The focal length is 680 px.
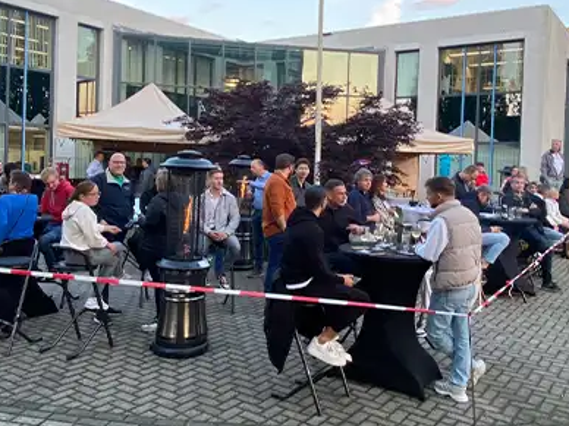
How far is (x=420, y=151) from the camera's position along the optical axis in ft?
47.7

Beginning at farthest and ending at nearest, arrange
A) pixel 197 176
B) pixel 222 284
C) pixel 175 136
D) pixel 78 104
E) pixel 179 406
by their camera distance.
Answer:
pixel 78 104, pixel 175 136, pixel 222 284, pixel 197 176, pixel 179 406

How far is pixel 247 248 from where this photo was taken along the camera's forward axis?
10807mm

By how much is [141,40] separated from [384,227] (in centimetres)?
1836

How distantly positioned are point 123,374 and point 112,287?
3.68m

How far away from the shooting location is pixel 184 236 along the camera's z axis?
625 centimetres

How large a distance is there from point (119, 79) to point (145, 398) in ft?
64.6

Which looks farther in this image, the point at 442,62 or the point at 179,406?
the point at 442,62

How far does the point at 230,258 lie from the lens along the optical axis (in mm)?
8544

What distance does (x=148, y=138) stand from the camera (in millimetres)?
12669

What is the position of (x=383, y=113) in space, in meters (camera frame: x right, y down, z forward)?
(1.92, -1.96, 13.51)

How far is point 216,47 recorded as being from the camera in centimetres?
2483

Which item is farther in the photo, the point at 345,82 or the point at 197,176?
the point at 345,82

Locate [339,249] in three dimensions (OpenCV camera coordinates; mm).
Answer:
(500, 339, 6357)

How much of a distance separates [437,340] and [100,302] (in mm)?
3084

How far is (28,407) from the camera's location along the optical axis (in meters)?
4.65

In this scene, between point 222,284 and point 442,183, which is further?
point 222,284

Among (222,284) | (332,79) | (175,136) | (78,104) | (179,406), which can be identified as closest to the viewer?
(179,406)

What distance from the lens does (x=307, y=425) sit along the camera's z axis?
465cm

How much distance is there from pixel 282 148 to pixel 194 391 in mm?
8588

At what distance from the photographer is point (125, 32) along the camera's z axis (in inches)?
909

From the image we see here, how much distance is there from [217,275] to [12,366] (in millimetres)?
3714

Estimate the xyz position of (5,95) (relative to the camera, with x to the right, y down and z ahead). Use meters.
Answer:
(-8.32, -3.49, 19.60)
